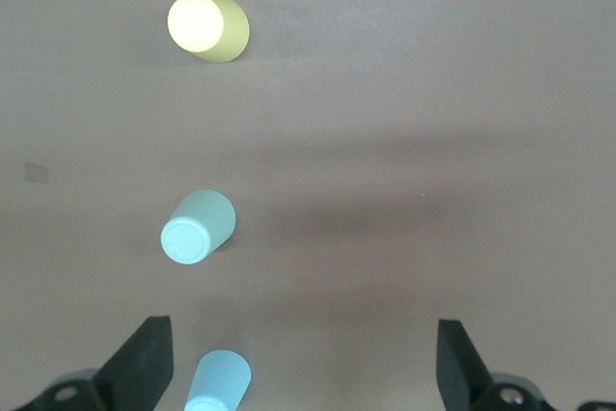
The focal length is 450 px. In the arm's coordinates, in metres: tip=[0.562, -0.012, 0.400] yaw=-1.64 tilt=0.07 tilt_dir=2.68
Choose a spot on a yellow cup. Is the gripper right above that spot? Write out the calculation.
Yellow cup: at (206, 27)
Going straight down, the gripper lands at: (336, 154)
Offset right in the picture ≈ -0.126 m
Offset up in the picture ≈ 0.145 m
Picture right, in the arm's axes = (cos(yaw), sin(yaw)) = (cos(-1.64), sin(-1.64)) = (-0.069, -0.998)
Picture up, in the arm's axes = (-sin(yaw), cos(yaw)) = (0.998, -0.069)
Move = offset right × picture right + offset up × picture up = -0.126 × (-0.069, -0.998) + 0.145 × (0.998, -0.069) = (0.153, 0.116) m
New position = tip + move = (0.562, -0.012) + (0.153, 0.116) = (0.715, 0.104) m
Length of the move = √(0.153² + 0.116²) = 0.192 m
Lined up (within 0.02 m)? 0.192 ≥ 0.02, so no
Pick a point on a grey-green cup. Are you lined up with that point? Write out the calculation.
Grey-green cup: at (197, 227)
Going straight down, the gripper lands at: (336, 154)
Offset right in the picture ≈ -0.151 m
Offset up in the picture ≈ -0.066 m
Picture right, in the arm's axes = (cos(yaw), sin(yaw)) = (cos(-1.64), sin(-1.64)) = (-0.069, -0.998)
Picture up, in the arm's axes = (-sin(yaw), cos(yaw)) = (0.998, -0.069)
Move = offset right × picture right + offset up × picture up = -0.151 × (-0.069, -0.998) + (-0.066) × (0.998, -0.069) = (-0.055, 0.155) m
New position = tip + move = (0.562, -0.012) + (-0.055, 0.155) = (0.507, 0.143) m
Length of the move = √((-0.055)² + 0.155²) = 0.164 m
Lined up (within 0.02 m)? 0.164 ≥ 0.02, so no
